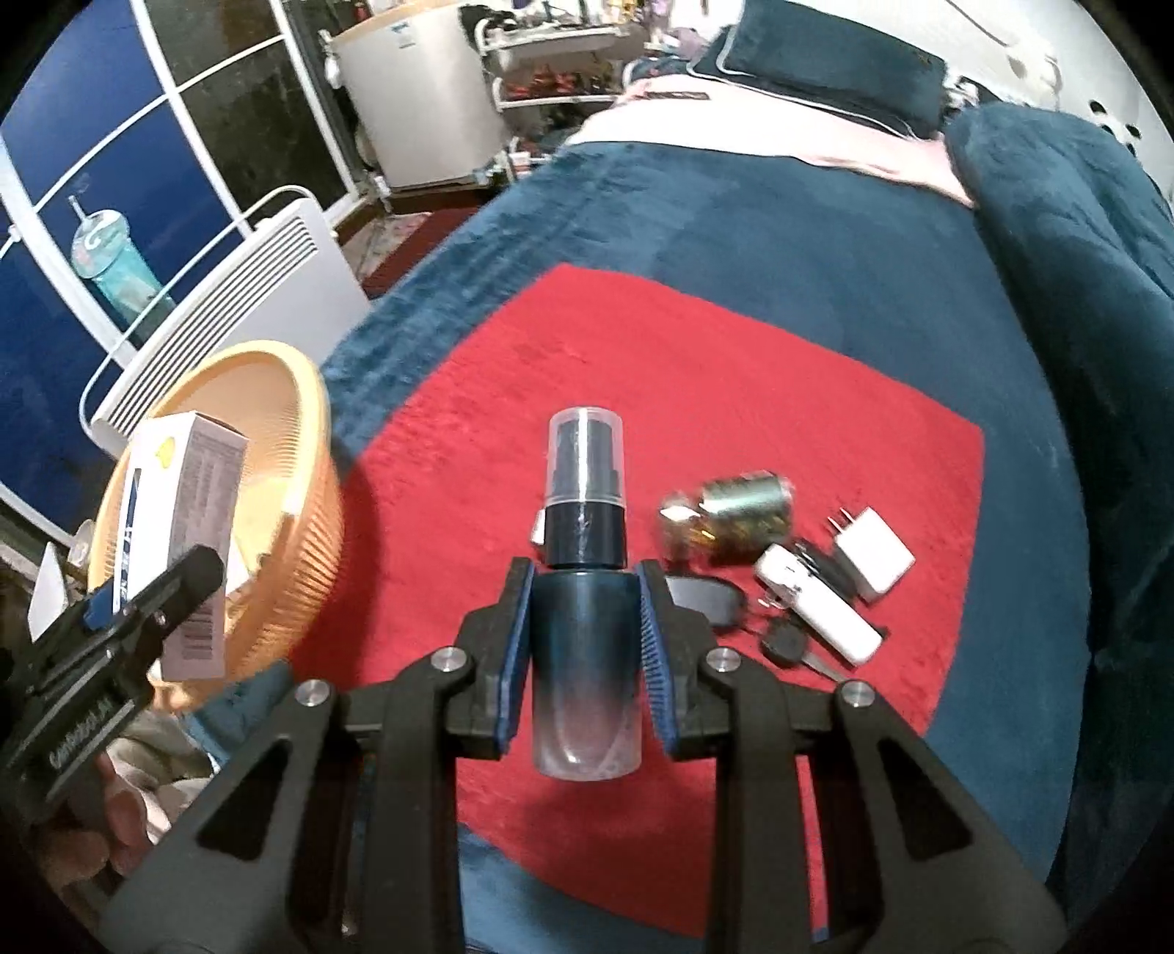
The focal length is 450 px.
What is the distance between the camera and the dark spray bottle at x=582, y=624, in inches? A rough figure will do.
4
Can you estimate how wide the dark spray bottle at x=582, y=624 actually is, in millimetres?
26
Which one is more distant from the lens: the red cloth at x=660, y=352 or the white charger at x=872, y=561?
red cloth
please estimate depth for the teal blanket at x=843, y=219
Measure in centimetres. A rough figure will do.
46
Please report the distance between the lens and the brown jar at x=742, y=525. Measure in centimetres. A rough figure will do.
24
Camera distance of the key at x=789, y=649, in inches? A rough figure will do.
9
